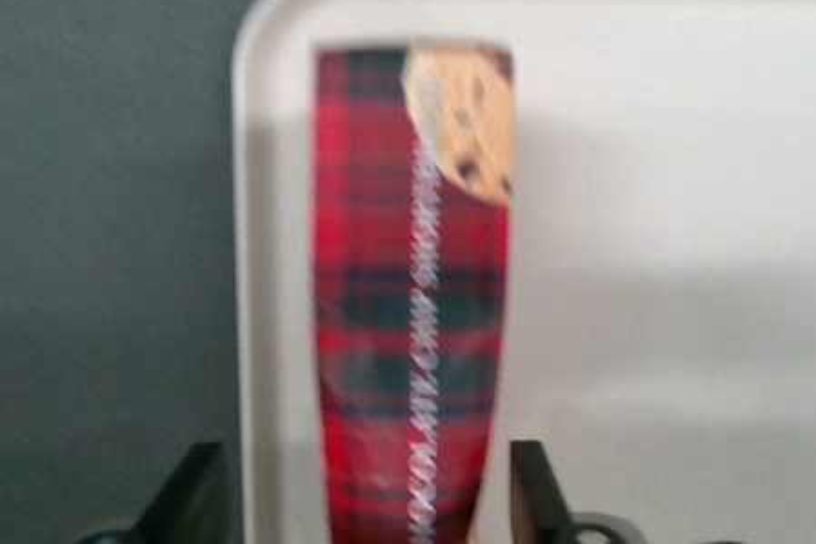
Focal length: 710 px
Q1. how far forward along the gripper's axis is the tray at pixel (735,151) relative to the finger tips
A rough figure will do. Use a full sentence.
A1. Along the gripper's pointing direction, the tray at pixel (735,151) lies ahead of the fingertips by 7 centimetres.

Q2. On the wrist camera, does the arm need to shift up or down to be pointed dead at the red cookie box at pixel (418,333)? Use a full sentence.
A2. In this camera frame, the fingers aim at the red cookie box at pixel (418,333) once they move up.

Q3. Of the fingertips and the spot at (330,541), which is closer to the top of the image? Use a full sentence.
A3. The fingertips are nearer the top of the image than the spot at (330,541).

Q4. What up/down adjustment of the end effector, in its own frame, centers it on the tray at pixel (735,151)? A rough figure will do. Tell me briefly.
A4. Go 7 centimetres up.

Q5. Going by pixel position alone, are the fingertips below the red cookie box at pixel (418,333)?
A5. Yes.

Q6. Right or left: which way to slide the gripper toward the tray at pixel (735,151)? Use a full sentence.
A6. With the gripper as reference, the tray at pixel (735,151) sits to the right.

